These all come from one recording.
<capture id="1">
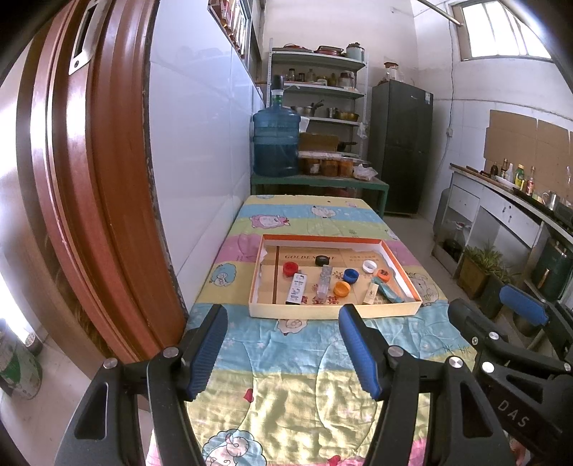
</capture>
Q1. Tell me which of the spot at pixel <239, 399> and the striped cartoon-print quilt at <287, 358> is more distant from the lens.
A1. The striped cartoon-print quilt at <287, 358>

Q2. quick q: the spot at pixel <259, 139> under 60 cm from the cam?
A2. No

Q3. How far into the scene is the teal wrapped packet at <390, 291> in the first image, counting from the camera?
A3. About 38 cm

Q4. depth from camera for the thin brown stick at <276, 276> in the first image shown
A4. About 42 cm

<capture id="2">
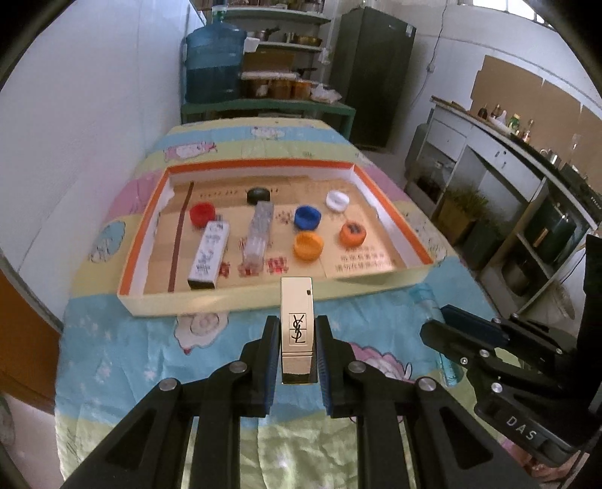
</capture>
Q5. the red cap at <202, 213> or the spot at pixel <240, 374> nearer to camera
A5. The spot at pixel <240, 374>

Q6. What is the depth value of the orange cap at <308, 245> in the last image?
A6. About 24 cm

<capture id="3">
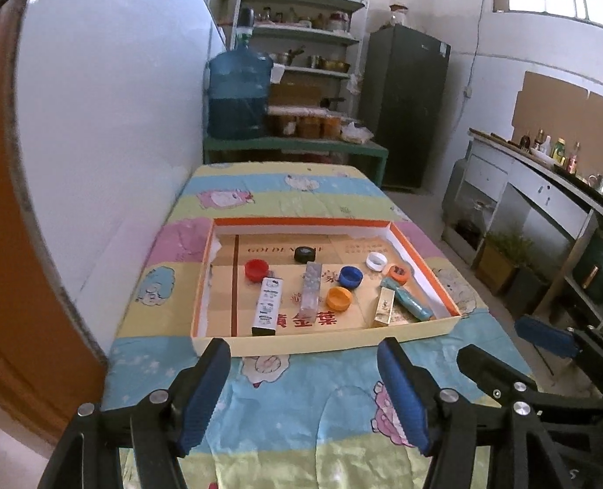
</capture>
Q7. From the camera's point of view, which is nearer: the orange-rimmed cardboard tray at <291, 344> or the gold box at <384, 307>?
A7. The orange-rimmed cardboard tray

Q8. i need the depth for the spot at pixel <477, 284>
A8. About 122 cm

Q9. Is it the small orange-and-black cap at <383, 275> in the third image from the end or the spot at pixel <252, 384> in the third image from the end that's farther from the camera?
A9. The small orange-and-black cap at <383, 275> in the third image from the end

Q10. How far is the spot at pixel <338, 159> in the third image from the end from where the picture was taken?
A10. About 118 cm

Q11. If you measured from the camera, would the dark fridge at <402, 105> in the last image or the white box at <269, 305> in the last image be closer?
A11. The white box

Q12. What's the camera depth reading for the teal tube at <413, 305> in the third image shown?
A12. About 31 cm

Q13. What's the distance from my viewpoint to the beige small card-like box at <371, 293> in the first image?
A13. About 37 cm

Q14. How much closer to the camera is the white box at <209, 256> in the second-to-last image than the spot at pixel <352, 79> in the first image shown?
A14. 164 cm

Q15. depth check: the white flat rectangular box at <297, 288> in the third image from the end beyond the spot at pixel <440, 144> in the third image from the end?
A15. No

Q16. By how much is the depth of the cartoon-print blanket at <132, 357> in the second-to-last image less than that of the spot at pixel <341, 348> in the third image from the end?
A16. 15 cm

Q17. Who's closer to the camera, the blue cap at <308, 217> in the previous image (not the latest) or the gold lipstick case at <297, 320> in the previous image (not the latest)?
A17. The gold lipstick case

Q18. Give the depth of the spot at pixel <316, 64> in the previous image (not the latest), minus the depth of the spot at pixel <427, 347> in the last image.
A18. 126 cm

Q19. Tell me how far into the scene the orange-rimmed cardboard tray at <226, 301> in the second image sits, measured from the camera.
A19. About 17 cm

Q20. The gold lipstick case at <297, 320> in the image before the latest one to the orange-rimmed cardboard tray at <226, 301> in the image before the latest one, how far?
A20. About 8 cm

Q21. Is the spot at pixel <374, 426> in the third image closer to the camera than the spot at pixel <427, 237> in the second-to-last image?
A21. Yes

